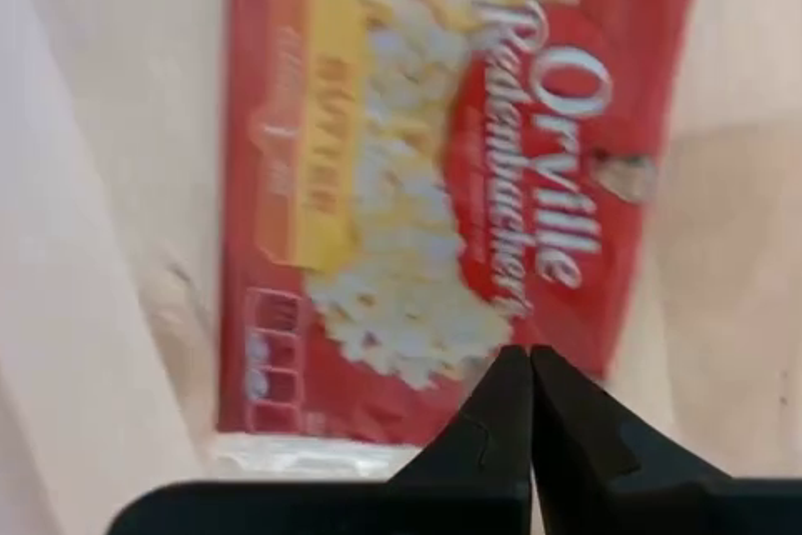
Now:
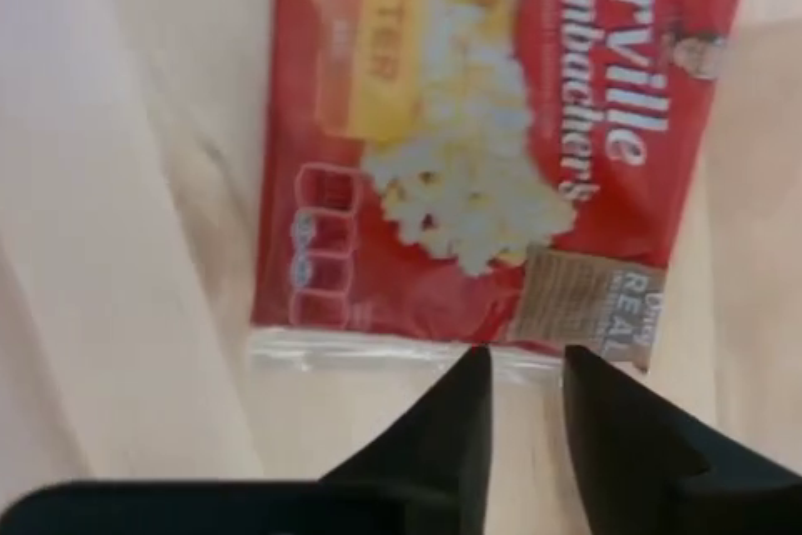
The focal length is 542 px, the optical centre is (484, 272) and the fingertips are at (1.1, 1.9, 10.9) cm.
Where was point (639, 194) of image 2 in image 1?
[574, 311]
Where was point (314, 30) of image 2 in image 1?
[257, 171]
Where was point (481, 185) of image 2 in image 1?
[417, 306]
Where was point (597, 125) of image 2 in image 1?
[528, 248]
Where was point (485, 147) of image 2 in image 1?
[419, 271]
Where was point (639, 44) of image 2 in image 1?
[566, 169]
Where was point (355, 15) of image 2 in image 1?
[295, 156]
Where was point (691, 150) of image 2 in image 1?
[625, 266]
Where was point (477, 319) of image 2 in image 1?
[423, 425]
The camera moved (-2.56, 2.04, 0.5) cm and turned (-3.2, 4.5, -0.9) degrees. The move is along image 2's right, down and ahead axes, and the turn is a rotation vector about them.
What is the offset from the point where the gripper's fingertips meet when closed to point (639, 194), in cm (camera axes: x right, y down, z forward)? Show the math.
Same point in image 1: (574, 311)
Lens distortion: small
Corrected for the turn = (574, 311) rotated by (3.2, -4.5, 0.9) degrees = (530, 281)
Disparity in x = 530 - 639 = -109 px
Pixels from centre = 530 - 484 = 46 px
Depth = (focal length * move right - pixels from centre * move ahead) / disparity = (542 * (-2.56) - 46 * 0.5) / (-109) = (-1387.52 - 23) / (-109) = -1410.52 / (-109) = 12.9 cm
Right of the camera = (x - centre x) * depth / focal length = (639 - 484) * 12.9 / 542 = 3.7 cm
Down from the camera = (y - centre y) * depth / focal length = (194 - 272) * 12.9 / 542 = -1.9 cm
From the fingertips = (right, down, depth) - fingertips = (3.7, -1.9, 12.9) - (1.1, 1.9, 10.9) = (2.6, -3.8, 2.0) cm
Between the fingers? no
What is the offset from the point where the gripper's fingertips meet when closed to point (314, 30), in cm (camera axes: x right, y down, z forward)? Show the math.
Same point in image 1: (257, 171)
Lens distortion: small
Corrected for the turn = (257, 171) rotated by (3.2, -4.5, 0.9) degrees = (204, 131)
Disparity in x = 204 - 314 = -110 px
Pixels from centre = 204 - 484 = -280 px
Depth = (focal length * move right - pixels from centre * move ahead) / disparity = (542 * (-2.56) - (-280) * 0.5) / (-110) = (-1387.52 - (-140)) / (-110) = -1247.52 / (-110) = 11.3 cm
Right of the camera = (x - centre x) * depth / focal length = (314 - 484) * 11.3 / 542 = -3.5 cm
Down from the camera = (y - centre y) * depth / focal length = (30 - 272) * 11.3 / 542 = -5.0 cm
From the fingertips = (right, down, depth) - fingertips = (-3.5, -5.0, 11.3) - (1.1, 1.9, 10.9) = (-4.6, -6.9, 0.4) cm
Between the fingers? no
